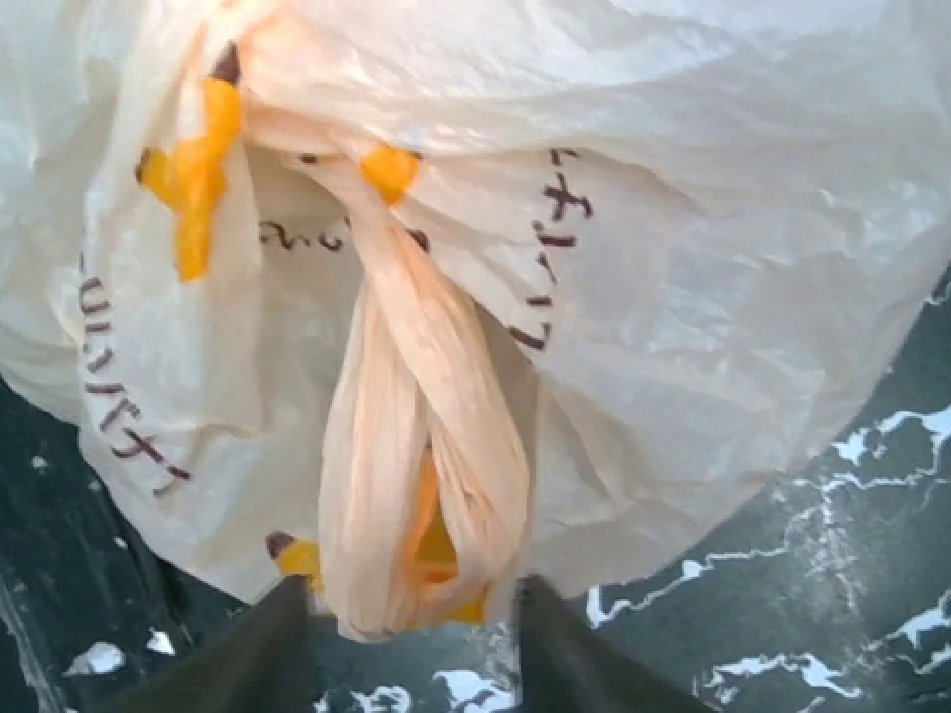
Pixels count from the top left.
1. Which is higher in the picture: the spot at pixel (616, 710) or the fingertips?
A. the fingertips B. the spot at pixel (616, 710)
A
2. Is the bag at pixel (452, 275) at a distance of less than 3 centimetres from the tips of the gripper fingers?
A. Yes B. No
B
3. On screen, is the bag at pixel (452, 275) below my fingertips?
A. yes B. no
B
